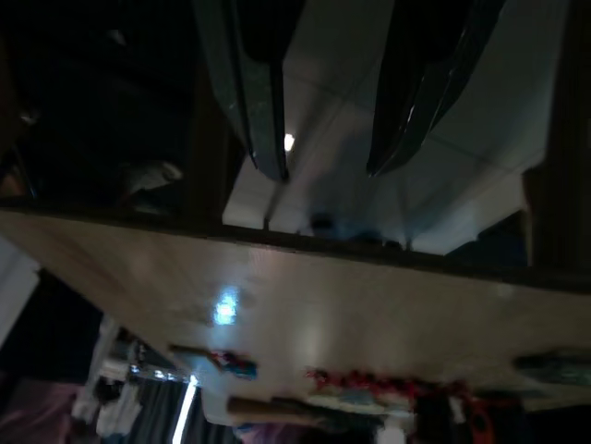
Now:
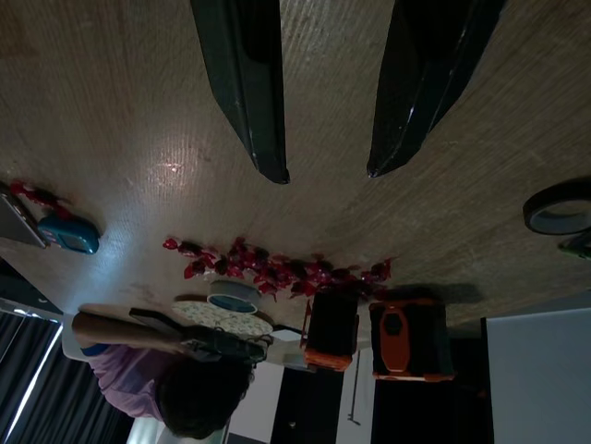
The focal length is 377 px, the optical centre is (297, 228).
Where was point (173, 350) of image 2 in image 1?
[307, 425]
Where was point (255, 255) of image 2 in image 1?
[366, 377]
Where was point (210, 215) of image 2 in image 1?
[334, 362]
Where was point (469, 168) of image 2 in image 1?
[492, 352]
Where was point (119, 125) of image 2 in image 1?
[282, 338]
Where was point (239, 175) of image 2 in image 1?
[352, 351]
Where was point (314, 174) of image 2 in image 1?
[397, 352]
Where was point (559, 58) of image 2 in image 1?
[512, 327]
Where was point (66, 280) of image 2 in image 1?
[227, 383]
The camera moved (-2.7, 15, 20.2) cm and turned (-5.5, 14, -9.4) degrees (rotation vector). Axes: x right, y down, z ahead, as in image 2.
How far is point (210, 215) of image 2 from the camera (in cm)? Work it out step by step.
In image 1: (334, 362)
Lens distortion: small
Without the rotation = (334, 362) rotated by (5.5, -14, 9.4) degrees = (223, 320)
Parallax in y = 320 - 215 = 105 px
Pixels from centre = 320 - 228 = 92 px
Depth = (focal length * move down - pixels from centre * move ahead) / parallax = (377 * 15 - 92 * 20.2) / 105 = (5655 - 1858.4) / 105 = 3796.6 / 105 = 36.2 cm
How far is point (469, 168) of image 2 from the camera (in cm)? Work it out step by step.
In image 1: (492, 352)
Lens distortion: small
Without the rotation = (492, 352) rotated by (5.5, -14, 9.4) degrees = (366, 324)
Parallax in y = 324 - 168 = 156 px
Pixels from centre = 324 - 228 = 96 px
Depth = (focal length * move down - pixels from centre * move ahead) / parallax = (377 * 15 - 96 * 20.2) / 156 = (5655 - 1939.2) / 156 = 3715.8 / 156 = 23.8 cm
